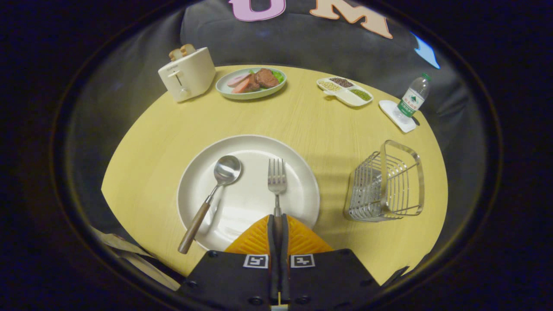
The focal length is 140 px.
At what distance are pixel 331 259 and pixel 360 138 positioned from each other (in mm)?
297

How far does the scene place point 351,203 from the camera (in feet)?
0.609

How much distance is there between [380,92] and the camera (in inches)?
15.57

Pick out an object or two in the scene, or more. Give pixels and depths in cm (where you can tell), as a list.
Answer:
- wire cutlery holder (386,183)
- fork (277,179): 21.1 cm
- cream toaster (186,73): 25.8 cm
- water bottle (413,99)
- spoon (214,192): 20.5 cm
- white plate (298,172): 22.7 cm

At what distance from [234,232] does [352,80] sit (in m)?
0.680

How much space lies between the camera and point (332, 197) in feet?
0.712

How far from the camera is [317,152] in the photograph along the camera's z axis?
0.261 meters

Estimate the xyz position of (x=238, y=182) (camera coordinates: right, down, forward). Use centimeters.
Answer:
(-6.7, 4.0, 22.6)

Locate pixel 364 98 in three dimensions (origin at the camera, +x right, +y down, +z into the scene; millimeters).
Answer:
(265, -222, 338)

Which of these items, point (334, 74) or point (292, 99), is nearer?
point (292, 99)

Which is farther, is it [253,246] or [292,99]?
[292,99]

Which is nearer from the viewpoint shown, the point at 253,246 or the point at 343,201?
the point at 253,246

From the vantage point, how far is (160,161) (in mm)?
252

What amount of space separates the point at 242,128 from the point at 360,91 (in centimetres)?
40.8

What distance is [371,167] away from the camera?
165 mm

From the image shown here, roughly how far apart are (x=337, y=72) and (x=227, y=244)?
786 millimetres

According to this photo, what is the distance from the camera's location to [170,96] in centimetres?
39.2

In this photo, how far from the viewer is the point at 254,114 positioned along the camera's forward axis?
31.4 cm
